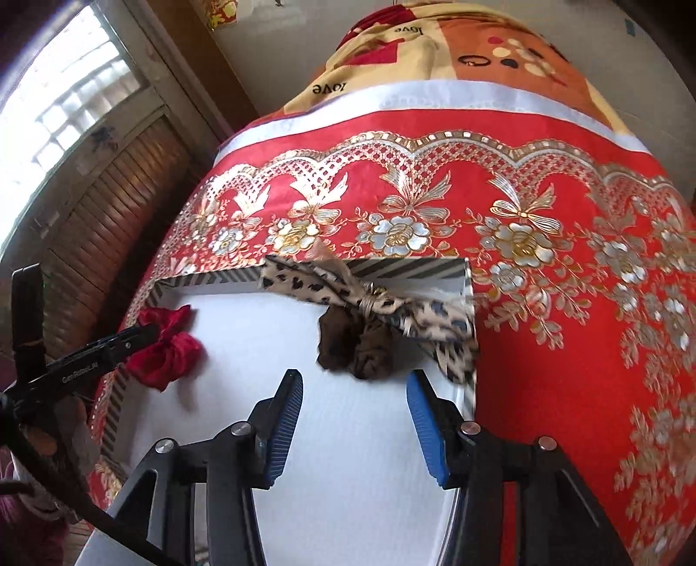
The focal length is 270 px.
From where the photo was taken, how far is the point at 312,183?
0.278 meters

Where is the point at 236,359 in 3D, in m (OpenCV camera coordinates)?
(-0.095, 0.042, 0.207)

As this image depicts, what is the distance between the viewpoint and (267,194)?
304mm

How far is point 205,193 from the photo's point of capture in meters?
0.371

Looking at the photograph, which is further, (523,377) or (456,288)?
(456,288)

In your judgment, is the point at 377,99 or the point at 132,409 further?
the point at 377,99

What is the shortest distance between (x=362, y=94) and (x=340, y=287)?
0.927 feet

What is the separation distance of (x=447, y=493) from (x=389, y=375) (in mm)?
82

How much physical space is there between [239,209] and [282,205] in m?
0.079

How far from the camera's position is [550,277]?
0.520 ft

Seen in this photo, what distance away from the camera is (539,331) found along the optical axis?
5.74 inches

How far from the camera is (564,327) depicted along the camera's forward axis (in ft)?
0.457

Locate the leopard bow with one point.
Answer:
(433, 319)

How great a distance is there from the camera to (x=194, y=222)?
37.5cm

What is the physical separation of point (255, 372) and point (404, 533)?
6.13 inches

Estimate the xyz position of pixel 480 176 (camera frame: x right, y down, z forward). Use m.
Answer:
(0.125, -0.127, 0.212)

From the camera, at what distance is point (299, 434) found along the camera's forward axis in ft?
0.531

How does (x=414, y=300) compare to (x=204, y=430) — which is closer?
(x=414, y=300)
